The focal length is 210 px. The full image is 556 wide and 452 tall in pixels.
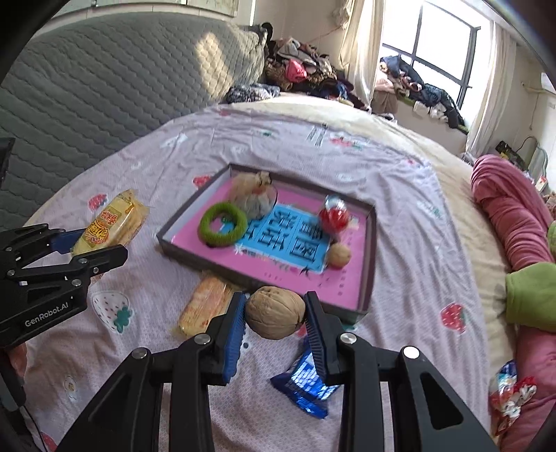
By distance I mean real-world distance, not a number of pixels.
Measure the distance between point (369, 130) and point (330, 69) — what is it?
1175mm

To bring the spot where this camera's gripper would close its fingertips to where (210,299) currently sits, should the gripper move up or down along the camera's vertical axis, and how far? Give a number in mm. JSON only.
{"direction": "down", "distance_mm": 27}

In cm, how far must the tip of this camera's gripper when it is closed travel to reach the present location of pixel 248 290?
14.6

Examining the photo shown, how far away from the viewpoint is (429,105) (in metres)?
1.648

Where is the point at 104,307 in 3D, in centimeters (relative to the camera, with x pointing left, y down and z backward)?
(23.3, 8.7, -21.1)

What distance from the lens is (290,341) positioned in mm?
227

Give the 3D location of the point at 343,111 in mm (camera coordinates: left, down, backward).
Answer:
(-414, -802, -1078)

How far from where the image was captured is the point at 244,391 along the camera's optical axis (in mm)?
177

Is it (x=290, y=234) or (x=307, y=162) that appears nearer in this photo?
(x=290, y=234)

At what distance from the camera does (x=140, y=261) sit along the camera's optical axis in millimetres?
272

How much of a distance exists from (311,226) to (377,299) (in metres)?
0.159

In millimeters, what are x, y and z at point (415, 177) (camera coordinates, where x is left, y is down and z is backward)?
(-427, -201, -533)

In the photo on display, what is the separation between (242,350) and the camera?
0.213 metres

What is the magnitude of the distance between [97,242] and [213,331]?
0.136m

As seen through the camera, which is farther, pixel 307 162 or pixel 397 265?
pixel 307 162

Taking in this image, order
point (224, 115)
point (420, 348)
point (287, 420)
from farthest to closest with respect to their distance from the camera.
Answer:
1. point (224, 115)
2. point (420, 348)
3. point (287, 420)

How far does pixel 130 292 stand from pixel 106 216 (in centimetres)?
13.8

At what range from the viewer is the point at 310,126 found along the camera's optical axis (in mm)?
699

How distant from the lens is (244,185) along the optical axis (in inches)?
13.71

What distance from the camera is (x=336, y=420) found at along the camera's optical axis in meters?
0.157

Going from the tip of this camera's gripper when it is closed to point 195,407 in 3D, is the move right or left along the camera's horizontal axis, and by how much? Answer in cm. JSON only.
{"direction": "left", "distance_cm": 2.2}

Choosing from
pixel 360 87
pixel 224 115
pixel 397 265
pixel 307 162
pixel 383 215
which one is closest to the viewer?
pixel 397 265

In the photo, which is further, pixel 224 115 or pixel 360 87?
pixel 360 87

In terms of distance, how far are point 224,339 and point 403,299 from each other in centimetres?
29.0

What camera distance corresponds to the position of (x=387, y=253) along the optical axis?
0.327 metres

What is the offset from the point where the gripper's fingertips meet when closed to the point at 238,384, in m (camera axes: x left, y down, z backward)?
(0.040, 0.109, -0.053)

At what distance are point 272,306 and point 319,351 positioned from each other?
0.121 ft
